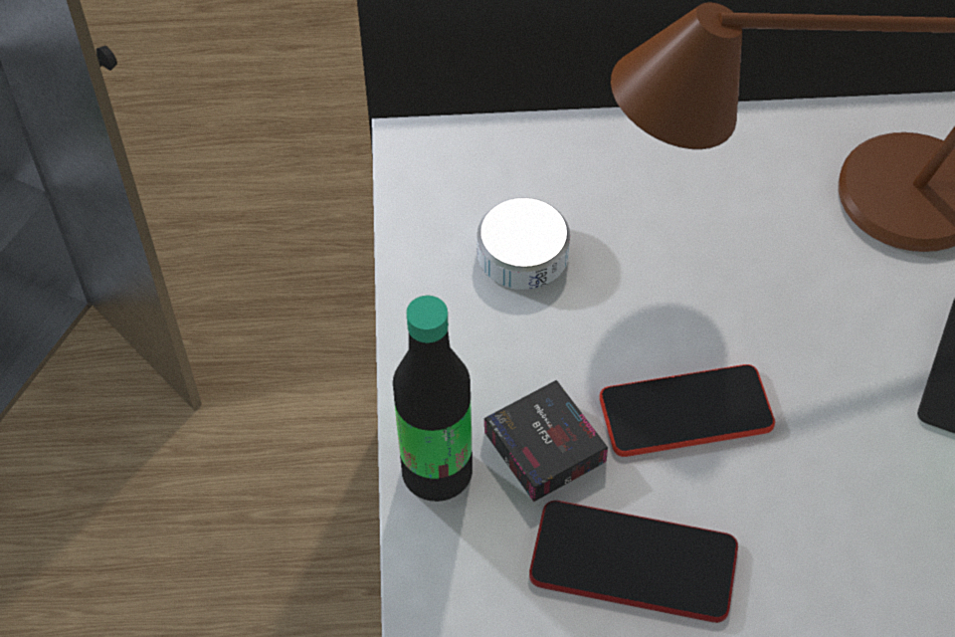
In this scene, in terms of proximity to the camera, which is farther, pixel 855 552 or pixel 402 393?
pixel 855 552

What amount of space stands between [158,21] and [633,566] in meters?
1.688

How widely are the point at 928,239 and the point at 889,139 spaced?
0.400 feet

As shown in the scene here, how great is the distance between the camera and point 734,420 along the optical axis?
129.5cm

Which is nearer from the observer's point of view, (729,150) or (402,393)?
(402,393)

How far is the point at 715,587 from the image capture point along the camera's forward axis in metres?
1.207

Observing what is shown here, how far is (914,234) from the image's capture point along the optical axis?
4.579 feet

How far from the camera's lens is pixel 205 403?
2.158 m

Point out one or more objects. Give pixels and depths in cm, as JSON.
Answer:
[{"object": "phone", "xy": [685, 410], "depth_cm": 130.1}, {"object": "box", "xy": [545, 440], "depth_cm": 126.5}]

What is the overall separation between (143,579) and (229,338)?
390 mm

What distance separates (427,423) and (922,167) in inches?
22.99

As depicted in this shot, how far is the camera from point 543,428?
4.174 feet

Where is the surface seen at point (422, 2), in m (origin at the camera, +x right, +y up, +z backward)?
(-0.056, 0.318, -1.531)

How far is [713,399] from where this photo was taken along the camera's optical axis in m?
1.307

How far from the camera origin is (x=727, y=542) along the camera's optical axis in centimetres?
123.0

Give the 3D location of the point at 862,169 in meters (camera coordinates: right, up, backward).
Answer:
(0.365, 0.141, -1.440)

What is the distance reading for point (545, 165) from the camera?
1471 mm

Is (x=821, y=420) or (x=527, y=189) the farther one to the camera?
(x=527, y=189)
